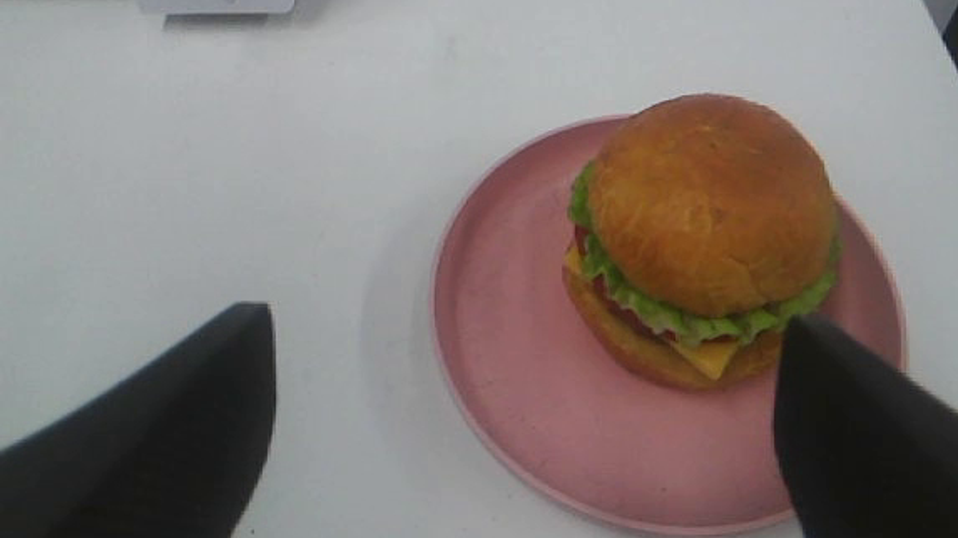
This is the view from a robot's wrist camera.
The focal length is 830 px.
Which is nearer to the fingers' tips: the burger seen at (x=706, y=239) or the round pink plate seen at (x=517, y=396)?

The burger

